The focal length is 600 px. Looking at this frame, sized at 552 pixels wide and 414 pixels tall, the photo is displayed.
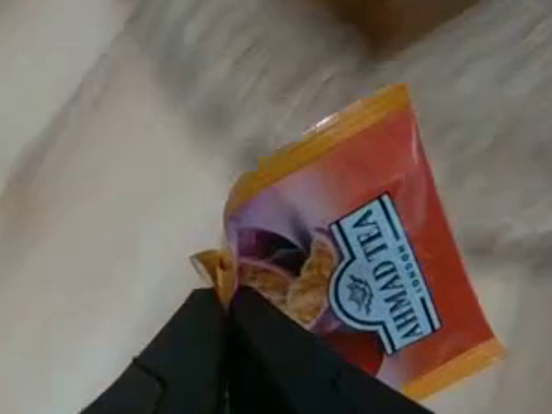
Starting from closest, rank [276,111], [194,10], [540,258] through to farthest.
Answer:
[540,258]
[276,111]
[194,10]

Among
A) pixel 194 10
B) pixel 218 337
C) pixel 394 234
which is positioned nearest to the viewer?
pixel 218 337

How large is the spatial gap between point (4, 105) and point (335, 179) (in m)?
0.244

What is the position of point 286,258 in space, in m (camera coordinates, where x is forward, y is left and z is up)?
(0.108, -0.001, -0.009)

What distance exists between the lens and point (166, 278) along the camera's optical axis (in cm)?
26.0

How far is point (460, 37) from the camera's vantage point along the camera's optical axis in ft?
1.094

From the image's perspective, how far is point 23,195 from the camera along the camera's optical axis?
0.886 feet

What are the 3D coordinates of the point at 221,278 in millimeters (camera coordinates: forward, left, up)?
(101, 9, -12)

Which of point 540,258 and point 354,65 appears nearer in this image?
point 540,258

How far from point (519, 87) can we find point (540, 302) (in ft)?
0.366

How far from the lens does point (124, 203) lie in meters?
0.274

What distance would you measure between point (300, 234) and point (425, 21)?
24.0 centimetres

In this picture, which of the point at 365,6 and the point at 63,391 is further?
the point at 365,6

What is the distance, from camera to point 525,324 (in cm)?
27.0

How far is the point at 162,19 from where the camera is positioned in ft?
1.061

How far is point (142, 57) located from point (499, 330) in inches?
8.43

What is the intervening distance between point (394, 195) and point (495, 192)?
0.199m

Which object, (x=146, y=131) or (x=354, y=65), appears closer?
(x=146, y=131)

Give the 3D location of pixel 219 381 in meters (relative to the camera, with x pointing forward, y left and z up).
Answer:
(0.076, 0.007, -0.022)

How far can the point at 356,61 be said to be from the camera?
321 mm

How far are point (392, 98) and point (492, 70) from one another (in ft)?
0.795

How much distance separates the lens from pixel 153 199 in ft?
0.908

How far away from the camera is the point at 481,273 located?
27.5 cm
